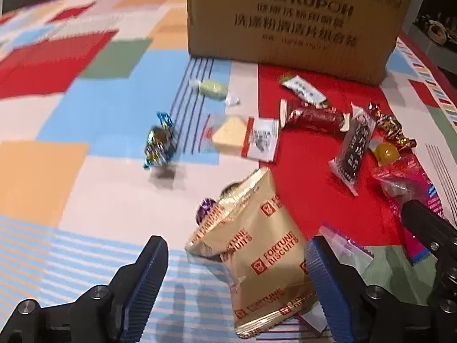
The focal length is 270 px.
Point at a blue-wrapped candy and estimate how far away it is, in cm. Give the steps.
Pixel: (158, 152)
Endpoints: (146, 140), (173, 141)
Size in pixels = sqrt((173 - 146)**2 + (141 - 140)**2) = 27 px
Actual size ~ 2.0 cm
Distance from the camera = focal length * actual size / size in pixels = 270 * 2.0 / 27 = 20.0 cm
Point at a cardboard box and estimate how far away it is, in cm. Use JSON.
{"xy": [284, 1], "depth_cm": 22.0}
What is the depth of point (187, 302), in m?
0.139
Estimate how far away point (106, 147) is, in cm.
20.3
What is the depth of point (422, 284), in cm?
14.7
